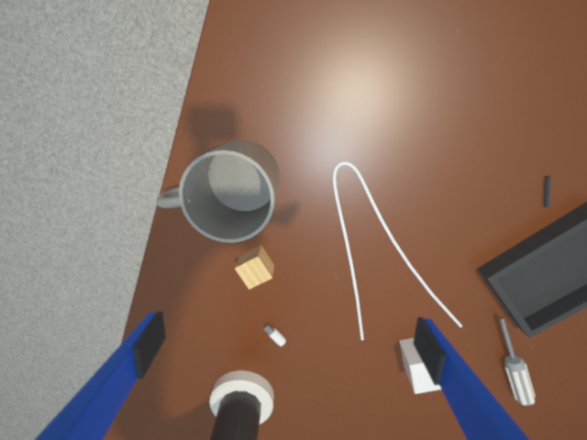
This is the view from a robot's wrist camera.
jaw alignment to the cube at x=415, y=368:
Right 149 mm / down 217 mm
forward gap from the fingertips along the gripper's pointing direction to the driver bit at x=547, y=192:
244 mm
side offset from the gripper to the mug:
Left 74 mm
the driver bit at x=547, y=192 side-to-side offset from the fingertips:
Right 282 mm
jaw alignment to the point at x=505, y=49:
Right 208 mm / up 136 mm
